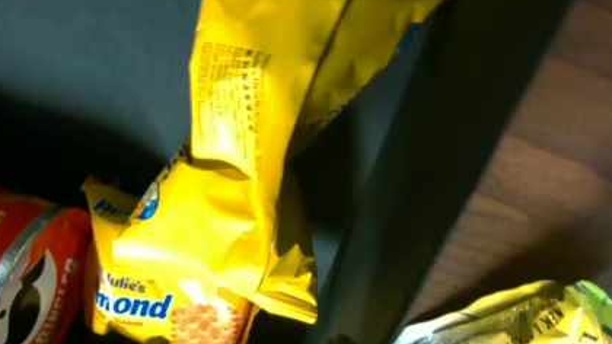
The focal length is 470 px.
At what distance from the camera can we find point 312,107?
11.6cm

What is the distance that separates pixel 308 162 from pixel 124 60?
7.0 centimetres

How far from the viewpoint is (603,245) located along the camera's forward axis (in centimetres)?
16.7

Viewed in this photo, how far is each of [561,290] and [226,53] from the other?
0.11 meters

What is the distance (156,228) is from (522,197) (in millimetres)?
117

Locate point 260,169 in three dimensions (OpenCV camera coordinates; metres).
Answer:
(-0.012, 0.000, 0.116)

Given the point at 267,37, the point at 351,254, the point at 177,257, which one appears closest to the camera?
the point at 267,37

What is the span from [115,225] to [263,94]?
0.222ft

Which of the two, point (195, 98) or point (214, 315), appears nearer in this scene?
point (195, 98)

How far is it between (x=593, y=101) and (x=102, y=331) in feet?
0.55

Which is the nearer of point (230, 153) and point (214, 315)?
point (230, 153)

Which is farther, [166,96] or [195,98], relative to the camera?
[166,96]

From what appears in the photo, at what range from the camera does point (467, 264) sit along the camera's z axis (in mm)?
172

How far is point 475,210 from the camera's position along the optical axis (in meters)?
0.17

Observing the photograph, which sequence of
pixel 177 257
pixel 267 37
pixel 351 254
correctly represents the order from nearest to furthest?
pixel 267 37, pixel 177 257, pixel 351 254

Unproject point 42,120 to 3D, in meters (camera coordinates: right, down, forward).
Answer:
(-0.095, -0.019, 0.161)

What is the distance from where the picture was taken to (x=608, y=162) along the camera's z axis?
0.516 ft

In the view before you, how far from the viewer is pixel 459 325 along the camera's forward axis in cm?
17.3

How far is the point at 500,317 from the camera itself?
0.16 m

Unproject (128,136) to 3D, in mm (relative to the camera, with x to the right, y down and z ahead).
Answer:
(-63, -13, 161)

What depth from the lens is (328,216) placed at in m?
0.17

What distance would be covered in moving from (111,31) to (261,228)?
0.08 meters

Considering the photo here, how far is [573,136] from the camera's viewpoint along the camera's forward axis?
0.15 metres
